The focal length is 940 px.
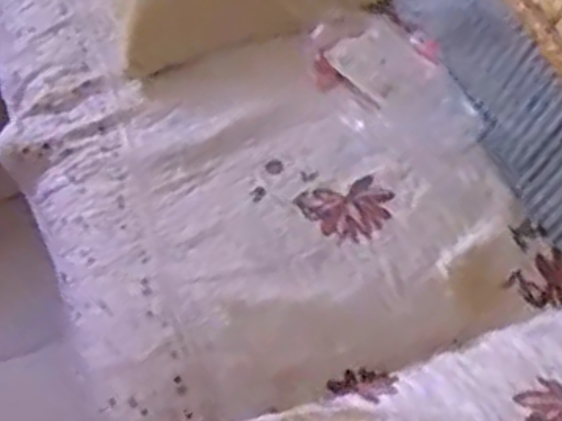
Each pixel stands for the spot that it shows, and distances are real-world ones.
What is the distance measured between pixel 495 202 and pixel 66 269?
0.509 meters

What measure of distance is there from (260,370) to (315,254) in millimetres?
145

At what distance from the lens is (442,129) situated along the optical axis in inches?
45.06

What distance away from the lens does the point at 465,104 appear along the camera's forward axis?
1.137 metres

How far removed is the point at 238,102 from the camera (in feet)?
3.879

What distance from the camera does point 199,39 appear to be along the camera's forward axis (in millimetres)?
1211

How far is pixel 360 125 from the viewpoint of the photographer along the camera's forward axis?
116.7 centimetres

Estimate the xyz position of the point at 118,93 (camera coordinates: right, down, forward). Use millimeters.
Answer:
(-205, -149, 1186)

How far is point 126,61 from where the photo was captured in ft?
3.919

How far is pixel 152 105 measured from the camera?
46.07 inches

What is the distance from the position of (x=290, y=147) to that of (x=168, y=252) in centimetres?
19.6

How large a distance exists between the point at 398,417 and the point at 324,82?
0.444 m

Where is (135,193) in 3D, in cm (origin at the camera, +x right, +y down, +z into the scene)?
(-17.3, -2.2, 112.5)

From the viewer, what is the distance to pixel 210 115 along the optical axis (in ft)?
3.822

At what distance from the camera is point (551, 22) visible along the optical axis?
102.4 centimetres

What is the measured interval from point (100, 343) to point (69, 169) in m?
0.231

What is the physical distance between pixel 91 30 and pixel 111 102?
0.402ft

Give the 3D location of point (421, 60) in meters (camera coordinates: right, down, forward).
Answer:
(0.178, -0.191, 1.174)
